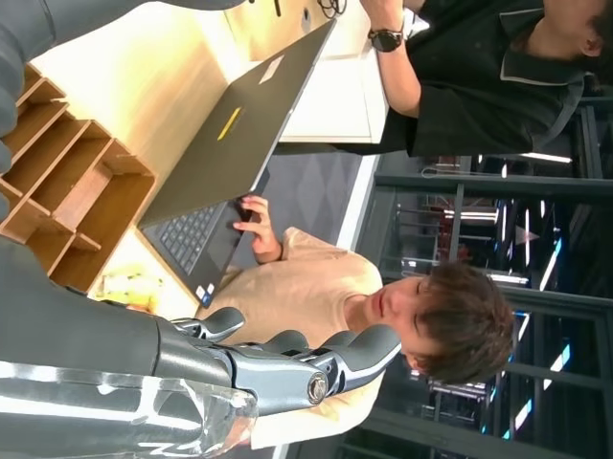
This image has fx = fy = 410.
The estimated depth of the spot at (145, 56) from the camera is 53.3 cm.
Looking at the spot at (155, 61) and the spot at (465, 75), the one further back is the spot at (465, 75).
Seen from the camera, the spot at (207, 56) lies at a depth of 65.3 cm.
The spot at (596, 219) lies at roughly 344.6 cm from the camera.
